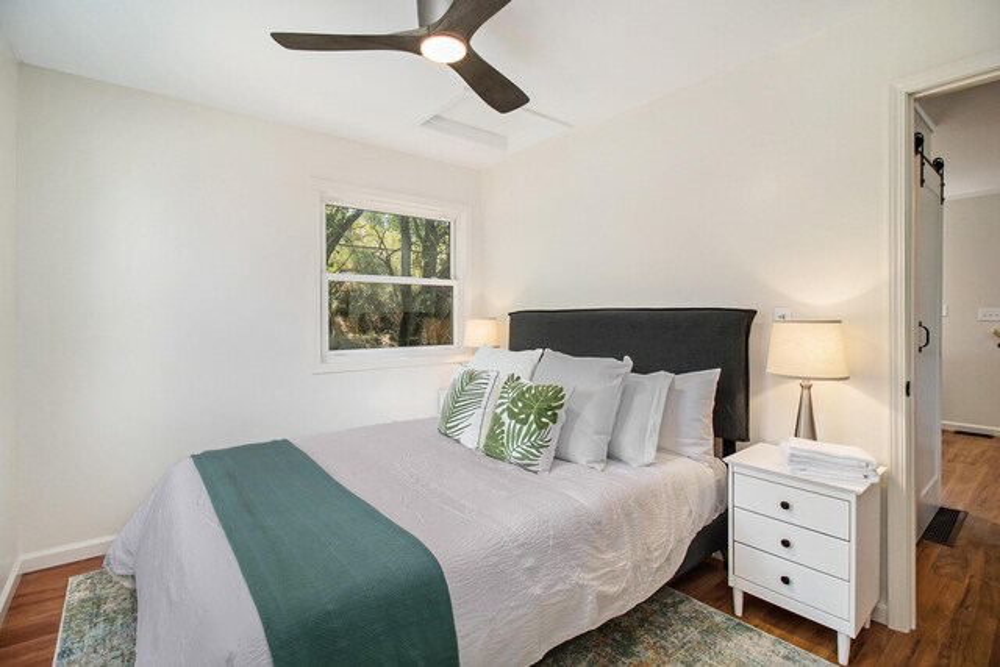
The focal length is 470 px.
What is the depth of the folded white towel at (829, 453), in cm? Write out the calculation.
Edge pixels: (782, 450), (874, 458)
True span ≈ 36.3 cm
Span in the image = sqrt((874 - 782)^2 + (458 - 450)^2) = 92 px
Distance = focal length * true span / span in the image = 470 * 36.3 / 92 = 185.4 cm
